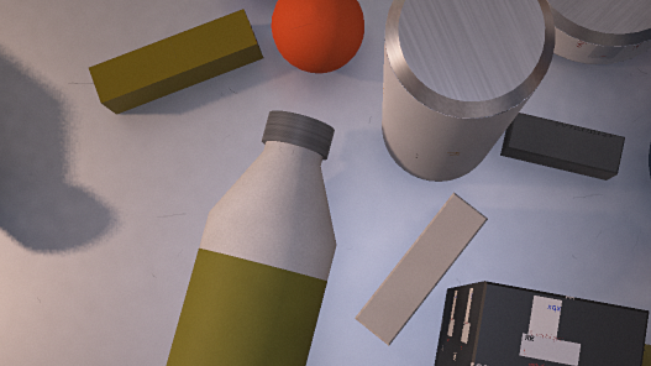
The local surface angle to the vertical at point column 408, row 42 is 90°.
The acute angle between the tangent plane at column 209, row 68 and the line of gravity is 1°.
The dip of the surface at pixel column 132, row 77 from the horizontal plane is 0°.
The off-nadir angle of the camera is 10°.
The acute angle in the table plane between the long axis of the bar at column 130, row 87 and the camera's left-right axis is 21°.
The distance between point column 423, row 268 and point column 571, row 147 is 0.093 m.
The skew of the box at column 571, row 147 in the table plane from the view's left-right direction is 14°.
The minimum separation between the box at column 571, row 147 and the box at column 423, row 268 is 0.035 m.
